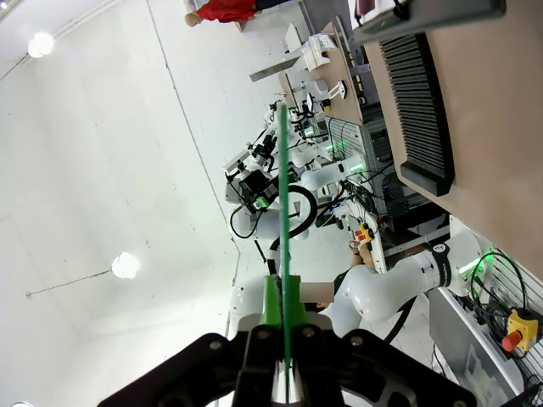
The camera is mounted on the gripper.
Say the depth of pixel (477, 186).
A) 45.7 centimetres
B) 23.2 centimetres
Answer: A
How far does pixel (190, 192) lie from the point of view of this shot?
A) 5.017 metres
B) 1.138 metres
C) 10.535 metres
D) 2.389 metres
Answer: A
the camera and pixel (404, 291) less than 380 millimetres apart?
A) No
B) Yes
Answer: A
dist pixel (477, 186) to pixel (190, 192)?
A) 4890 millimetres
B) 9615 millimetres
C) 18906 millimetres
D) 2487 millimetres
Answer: A
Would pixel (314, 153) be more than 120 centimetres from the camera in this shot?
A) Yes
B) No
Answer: A
